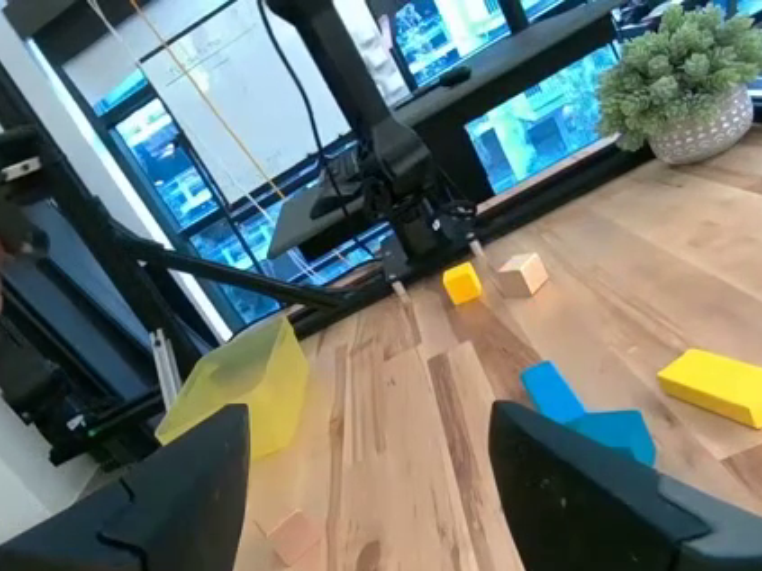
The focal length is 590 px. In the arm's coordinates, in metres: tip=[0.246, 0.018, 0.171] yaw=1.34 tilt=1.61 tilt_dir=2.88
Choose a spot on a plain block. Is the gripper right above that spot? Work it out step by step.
Plain block: at (748, 393)
Going straight down, the gripper lands: below the picture
Offset right in the picture ≈ 0.147 m
Offset up in the picture ≈ 0.174 m
Picture right, in the arm's axes = (cos(yaw), sin(yaw)) = (cos(1.34), sin(1.34)) = (0.229, 0.973)
Picture up, in the arm's axes = (-sin(yaw), cos(yaw)) = (-0.973, 0.229)
Move = offset right * picture right + offset up * picture up = 0.147 * (0.229, 0.973) + 0.174 * (-0.973, 0.229) = (-0.136, 0.183) m
Target = tip + move = (0.246, 0.018) + (-0.136, 0.183) = (0.110, 0.201) m
Distance to move = sqrt((-0.136)^2 + 0.183^2) = 0.228 m
Lined up (within 0.02 m)? 0.228 >= 0.02, so no
